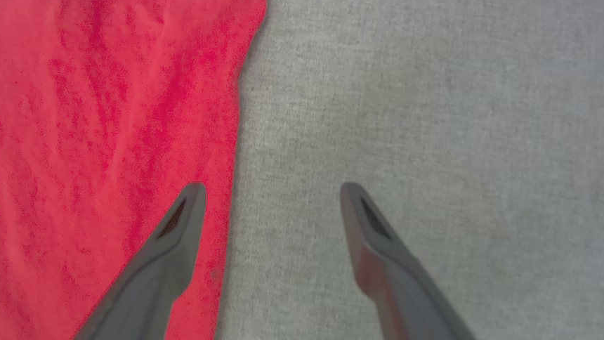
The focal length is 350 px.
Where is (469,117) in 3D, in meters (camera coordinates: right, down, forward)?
(0.082, -0.026, 0.175)

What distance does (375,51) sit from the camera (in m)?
0.175

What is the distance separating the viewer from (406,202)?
17.1cm

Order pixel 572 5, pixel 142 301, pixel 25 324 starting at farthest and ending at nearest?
pixel 572 5, pixel 25 324, pixel 142 301

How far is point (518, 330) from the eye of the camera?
174 millimetres

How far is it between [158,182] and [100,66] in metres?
0.067

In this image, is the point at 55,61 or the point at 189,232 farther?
the point at 55,61

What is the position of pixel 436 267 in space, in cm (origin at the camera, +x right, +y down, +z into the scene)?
(6.5, 4.7, 17.1)

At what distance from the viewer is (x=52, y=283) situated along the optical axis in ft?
0.522

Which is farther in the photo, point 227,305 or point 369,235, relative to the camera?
point 227,305

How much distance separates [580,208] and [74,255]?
0.827ft

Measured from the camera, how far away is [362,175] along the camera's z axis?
0.170 m

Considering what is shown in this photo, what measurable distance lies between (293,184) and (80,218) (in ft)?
0.354

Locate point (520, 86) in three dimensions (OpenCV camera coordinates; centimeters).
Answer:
(10.8, -4.1, 17.8)

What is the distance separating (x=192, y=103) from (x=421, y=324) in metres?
0.140

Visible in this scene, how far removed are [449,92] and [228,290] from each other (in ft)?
0.478

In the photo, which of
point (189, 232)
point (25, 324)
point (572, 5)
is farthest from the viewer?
point (572, 5)

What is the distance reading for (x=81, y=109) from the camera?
163 mm

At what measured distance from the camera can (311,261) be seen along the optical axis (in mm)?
167

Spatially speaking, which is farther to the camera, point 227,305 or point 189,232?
point 227,305

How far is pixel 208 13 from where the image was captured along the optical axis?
0.170 m

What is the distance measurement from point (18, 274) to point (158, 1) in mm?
158

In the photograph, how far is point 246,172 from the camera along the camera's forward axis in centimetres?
16.6
